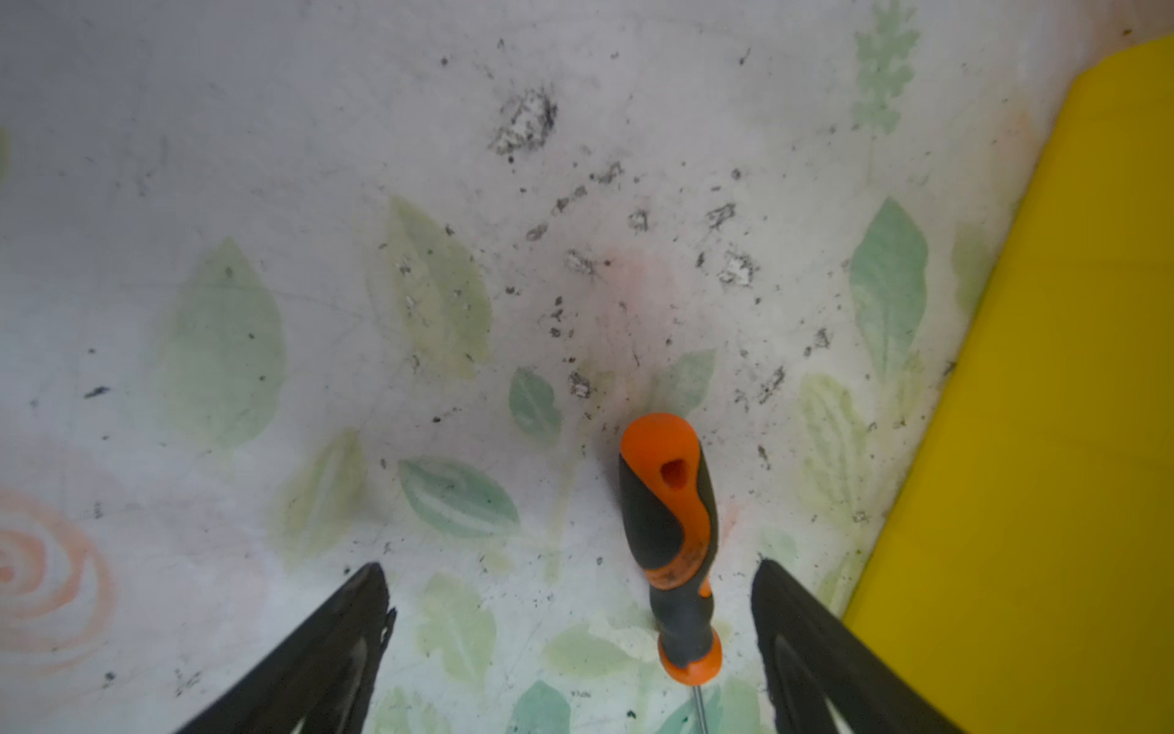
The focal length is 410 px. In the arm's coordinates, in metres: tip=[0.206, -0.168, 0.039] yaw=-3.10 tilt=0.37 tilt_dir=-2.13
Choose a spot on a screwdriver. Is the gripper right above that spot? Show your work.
Screwdriver: at (666, 490)
Going straight down, the gripper lands at: (548, 518)
Gap right in the picture: about 0.026 m
Gap up in the picture: about 0.017 m
Picture right, in the arm's axes = (cos(yaw), sin(yaw)) = (cos(-3.10), sin(-3.10)) = (-0.999, -0.042)
Picture up, in the arm's axes = (-sin(yaw), cos(yaw)) = (0.042, -0.999)
Move = gap right * picture right + gap up * picture up = 0.026 * (-0.999, -0.042) + 0.017 * (0.042, -0.999) = (-0.025, -0.018) m
Target = tip + move = (0.206, -0.168) + (-0.025, -0.018) = (0.181, -0.186) m
Length of the move = sqrt((-0.025)^2 + (-0.018)^2) = 0.031 m
Lined up (within 0.02 m)? 0.031 >= 0.02, so no
